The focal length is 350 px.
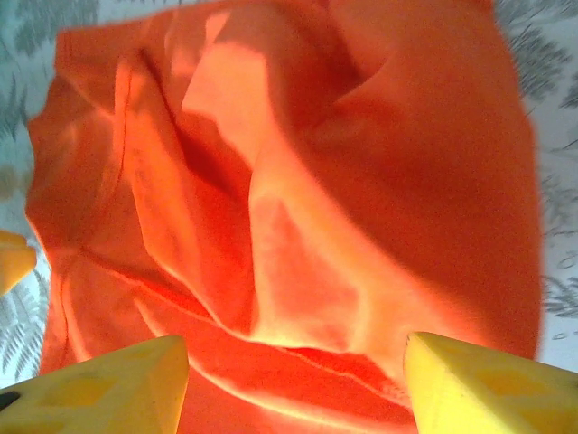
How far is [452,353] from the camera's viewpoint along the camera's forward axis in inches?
2.99

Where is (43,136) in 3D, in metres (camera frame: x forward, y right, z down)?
(0.336, -0.239, -0.078)

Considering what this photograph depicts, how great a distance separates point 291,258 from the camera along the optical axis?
165 millimetres

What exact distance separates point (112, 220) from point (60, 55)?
17.6 centimetres

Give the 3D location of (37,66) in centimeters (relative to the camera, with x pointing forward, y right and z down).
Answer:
(36.6, -26.7, -15.8)

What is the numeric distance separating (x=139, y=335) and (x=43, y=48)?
32.1cm

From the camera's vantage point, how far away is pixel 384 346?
0.513 feet

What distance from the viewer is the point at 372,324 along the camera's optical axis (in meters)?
0.15

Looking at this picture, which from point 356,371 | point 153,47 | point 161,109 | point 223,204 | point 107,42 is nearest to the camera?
point 356,371

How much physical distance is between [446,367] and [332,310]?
0.318ft

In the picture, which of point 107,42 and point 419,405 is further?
point 107,42

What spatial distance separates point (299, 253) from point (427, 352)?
0.09 meters

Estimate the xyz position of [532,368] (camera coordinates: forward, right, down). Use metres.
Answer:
(0.069, 0.048, 0.030)

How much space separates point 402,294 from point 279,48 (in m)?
0.13

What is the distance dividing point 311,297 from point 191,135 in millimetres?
150

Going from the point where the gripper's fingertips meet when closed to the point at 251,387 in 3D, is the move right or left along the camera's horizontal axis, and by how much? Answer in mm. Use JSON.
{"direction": "left", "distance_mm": 25}

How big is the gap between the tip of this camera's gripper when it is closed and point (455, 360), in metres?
0.04

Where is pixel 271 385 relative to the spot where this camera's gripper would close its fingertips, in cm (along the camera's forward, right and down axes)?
(11.1, -1.3, 6.3)

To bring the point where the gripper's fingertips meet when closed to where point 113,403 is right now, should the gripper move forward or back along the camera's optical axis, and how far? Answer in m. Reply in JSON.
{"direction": "back", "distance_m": 0.033}

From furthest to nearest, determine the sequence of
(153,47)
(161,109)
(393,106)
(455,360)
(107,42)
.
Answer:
(107,42) > (153,47) > (161,109) > (393,106) > (455,360)

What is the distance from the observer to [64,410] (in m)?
0.06

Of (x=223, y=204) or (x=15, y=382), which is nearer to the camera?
(x=223, y=204)

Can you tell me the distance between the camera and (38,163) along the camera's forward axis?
1.084ft

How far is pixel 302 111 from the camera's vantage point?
0.528 ft

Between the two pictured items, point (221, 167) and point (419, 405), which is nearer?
point (419, 405)

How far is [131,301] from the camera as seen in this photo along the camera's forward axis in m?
0.27

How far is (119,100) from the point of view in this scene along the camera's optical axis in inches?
11.59
